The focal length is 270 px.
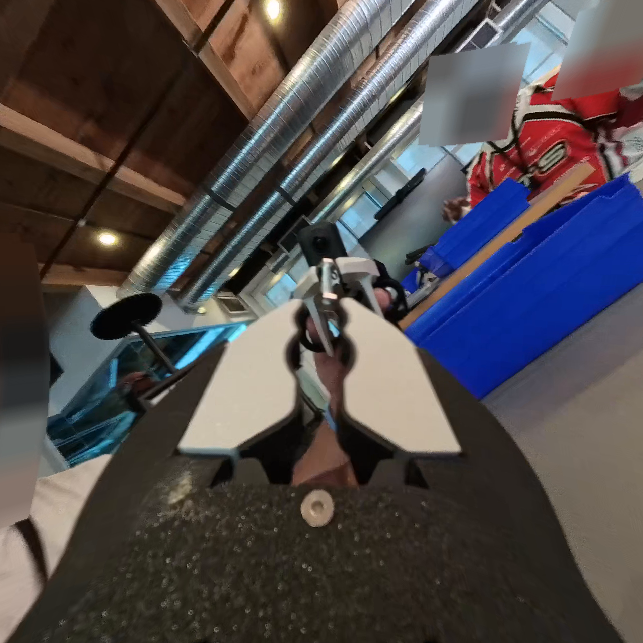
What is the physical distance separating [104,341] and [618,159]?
156.64 inches

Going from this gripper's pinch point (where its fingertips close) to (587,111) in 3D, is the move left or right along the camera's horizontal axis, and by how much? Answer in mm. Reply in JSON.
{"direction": "right", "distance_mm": 914}

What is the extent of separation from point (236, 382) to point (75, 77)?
2.914 meters

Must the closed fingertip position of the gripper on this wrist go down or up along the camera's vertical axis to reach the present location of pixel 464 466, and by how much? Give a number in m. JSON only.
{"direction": "down", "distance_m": 0.042}

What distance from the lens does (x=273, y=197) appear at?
3348 mm

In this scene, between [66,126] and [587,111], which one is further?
[66,126]

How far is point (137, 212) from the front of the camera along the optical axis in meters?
2.954

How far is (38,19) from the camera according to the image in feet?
4.067

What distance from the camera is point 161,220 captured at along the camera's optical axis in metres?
3.251

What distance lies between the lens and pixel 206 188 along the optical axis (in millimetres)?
2720

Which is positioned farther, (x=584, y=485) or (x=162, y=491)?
(x=584, y=485)

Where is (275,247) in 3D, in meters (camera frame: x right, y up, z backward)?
(-0.836, 1.350, -4.932)

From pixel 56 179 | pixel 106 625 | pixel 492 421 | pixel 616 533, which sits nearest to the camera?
pixel 106 625

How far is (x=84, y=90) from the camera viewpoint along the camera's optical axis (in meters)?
1.900

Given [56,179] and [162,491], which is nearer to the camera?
[162,491]

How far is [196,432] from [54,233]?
356.6cm

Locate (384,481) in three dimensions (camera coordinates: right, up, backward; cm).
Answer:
(1.3, -3.3, -5.7)

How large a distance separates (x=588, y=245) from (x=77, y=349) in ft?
13.225

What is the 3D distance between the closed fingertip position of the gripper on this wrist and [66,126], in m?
2.990

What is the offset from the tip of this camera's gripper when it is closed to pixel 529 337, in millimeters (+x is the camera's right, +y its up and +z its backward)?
(244, -28, -173)

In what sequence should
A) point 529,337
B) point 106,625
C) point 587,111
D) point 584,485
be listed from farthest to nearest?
point 587,111, point 529,337, point 584,485, point 106,625

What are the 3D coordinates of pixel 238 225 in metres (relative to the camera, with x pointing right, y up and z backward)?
(-1.078, 1.253, -3.510)

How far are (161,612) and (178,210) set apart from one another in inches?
139.59

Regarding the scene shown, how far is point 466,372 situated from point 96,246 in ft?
12.509

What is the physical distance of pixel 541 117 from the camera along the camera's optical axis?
3.182 ft

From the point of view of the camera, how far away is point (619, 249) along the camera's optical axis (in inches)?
11.45

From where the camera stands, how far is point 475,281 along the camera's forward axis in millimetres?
505
